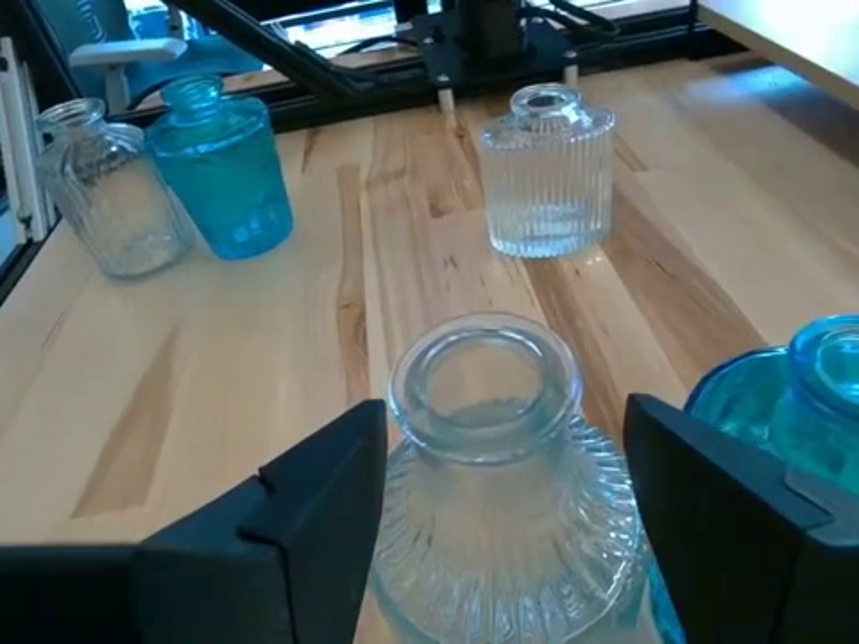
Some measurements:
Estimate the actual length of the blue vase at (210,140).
0.105m end to end.
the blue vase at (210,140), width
I'd put it at 0.063m.
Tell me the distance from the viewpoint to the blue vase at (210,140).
Around 0.311m.
